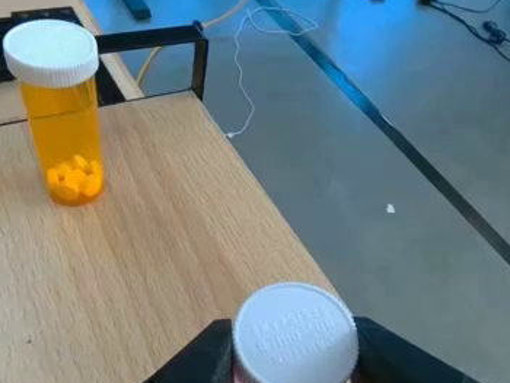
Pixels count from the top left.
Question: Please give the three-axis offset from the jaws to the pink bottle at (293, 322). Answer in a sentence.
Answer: For the jaws to reach the pink bottle at (293, 322), they need to travel 0.2 cm left, 0.7 cm up and 0.7 cm back.

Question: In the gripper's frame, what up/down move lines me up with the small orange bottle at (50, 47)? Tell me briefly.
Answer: The gripper should go 6.5 cm up.

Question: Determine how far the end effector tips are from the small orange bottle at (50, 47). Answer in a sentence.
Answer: Distance from the claw tips to the small orange bottle at (50, 47) is estimated at 11.0 cm.

